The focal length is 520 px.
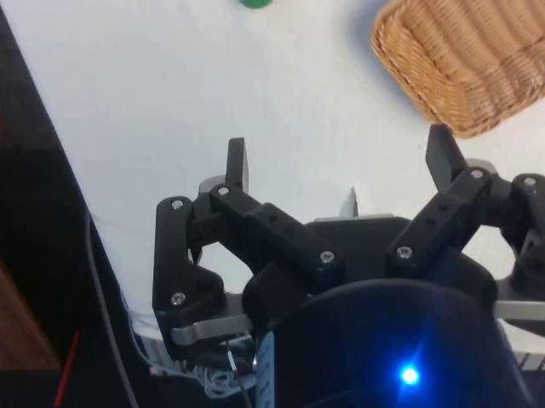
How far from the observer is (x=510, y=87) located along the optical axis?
0.558 m

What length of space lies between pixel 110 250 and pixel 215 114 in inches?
12.27

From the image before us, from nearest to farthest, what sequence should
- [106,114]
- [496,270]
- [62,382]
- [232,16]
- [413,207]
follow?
[232,16], [106,114], [413,207], [496,270], [62,382]

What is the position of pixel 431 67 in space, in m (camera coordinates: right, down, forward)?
(0.168, -0.156, 0.557)

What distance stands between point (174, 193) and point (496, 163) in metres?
0.429

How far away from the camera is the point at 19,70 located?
1523mm

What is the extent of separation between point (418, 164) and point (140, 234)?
0.412m

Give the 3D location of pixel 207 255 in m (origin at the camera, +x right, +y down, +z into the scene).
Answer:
(-0.105, 0.066, 0.808)

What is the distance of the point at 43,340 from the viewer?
106.3cm

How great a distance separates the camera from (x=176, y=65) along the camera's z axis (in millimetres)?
582

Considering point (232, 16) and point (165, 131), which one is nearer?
point (232, 16)

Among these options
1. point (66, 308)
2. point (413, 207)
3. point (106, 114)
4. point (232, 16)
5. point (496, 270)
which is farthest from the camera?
point (66, 308)

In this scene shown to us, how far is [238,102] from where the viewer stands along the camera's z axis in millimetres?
614

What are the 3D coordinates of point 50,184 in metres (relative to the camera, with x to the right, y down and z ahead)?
(-0.668, -0.085, 1.559)

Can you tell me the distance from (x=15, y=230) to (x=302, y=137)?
1.099 metres

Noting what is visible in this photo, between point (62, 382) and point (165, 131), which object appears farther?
point (62, 382)

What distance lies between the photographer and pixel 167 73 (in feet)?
1.931

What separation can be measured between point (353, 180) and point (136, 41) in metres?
0.323

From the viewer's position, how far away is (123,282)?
861mm

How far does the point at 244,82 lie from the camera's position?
1.951 ft

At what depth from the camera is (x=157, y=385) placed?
1.124 m

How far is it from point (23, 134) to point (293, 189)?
128.2 cm

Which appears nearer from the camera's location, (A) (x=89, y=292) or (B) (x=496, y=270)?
(B) (x=496, y=270)
